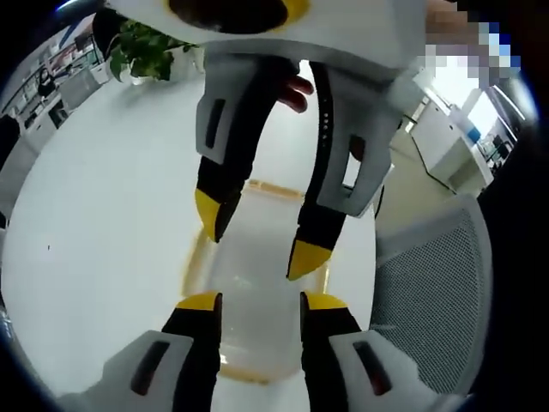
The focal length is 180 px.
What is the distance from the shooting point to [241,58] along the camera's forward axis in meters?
0.061

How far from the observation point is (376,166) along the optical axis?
0.062 meters

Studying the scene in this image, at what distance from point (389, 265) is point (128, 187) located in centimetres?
44.1

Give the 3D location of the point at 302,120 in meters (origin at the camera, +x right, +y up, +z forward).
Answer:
(0.070, 0.188, 0.358)

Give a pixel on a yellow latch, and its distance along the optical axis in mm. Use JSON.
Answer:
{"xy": [273, 190], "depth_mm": 263}

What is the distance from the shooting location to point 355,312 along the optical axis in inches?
7.55

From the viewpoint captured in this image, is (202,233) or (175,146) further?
(175,146)

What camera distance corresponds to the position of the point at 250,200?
9.87 inches

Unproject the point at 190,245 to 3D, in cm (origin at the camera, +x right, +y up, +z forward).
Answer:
(-9.9, -4.8, 21.1)

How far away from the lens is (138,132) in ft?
0.982

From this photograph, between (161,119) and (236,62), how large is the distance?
36.9cm

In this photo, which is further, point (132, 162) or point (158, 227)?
point (132, 162)

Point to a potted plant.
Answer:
[141, 50]

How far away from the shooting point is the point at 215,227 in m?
0.122

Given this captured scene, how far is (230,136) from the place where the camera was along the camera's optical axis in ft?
0.284

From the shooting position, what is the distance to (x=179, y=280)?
0.619 ft

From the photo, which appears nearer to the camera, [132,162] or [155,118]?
[132,162]

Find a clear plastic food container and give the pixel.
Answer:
(253, 292)

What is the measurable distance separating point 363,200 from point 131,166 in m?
0.353

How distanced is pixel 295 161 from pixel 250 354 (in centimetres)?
28.8

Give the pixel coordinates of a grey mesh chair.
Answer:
(429, 300)
